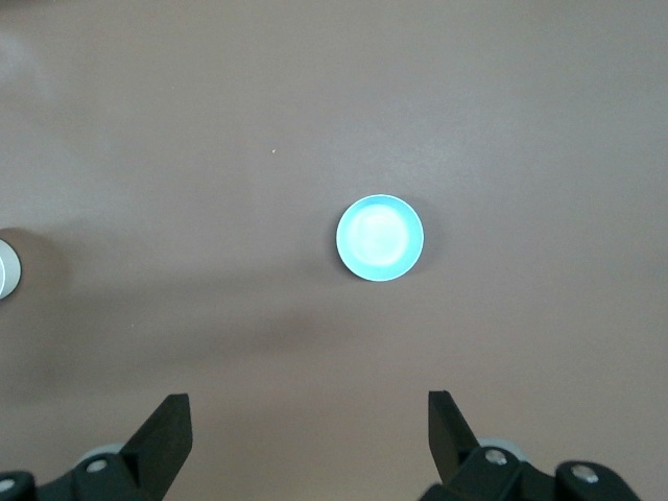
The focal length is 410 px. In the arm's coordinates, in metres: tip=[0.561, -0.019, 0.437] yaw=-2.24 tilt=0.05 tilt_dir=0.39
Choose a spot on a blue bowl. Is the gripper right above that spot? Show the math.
Blue bowl: pixel (379, 232)
Spot straight below the gripper: (339, 264)
Offset right in the image ≈ 0.059 m
Offset up in the image ≈ 0.048 m
Image right, in the arm's axes = (cos(yaw), sin(yaw)) = (cos(-2.24), sin(-2.24)) = (-0.620, -0.784)
Image up, in the arm's axes = (-sin(yaw), cos(yaw)) = (0.784, -0.620)
Move = offset right × image right + offset up × image up = 0.059 × (-0.620, -0.784) + 0.048 × (0.784, -0.620) = (0.001, -0.076) m
Target = tip + move = (0.561, -0.019) + (0.001, -0.076) = (0.562, -0.095) m
Distance to move = √(0.001² + (-0.076)²) = 0.076 m
Lined up (within 0.02 m)? 0.076 ≥ 0.02, so no
